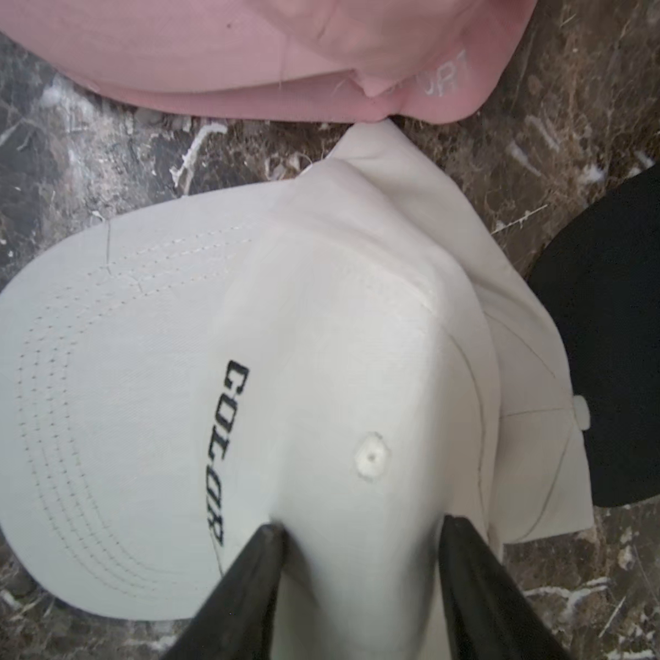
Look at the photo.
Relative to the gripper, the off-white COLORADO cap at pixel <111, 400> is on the left.
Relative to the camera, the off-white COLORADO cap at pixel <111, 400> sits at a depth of 152 millimetres.
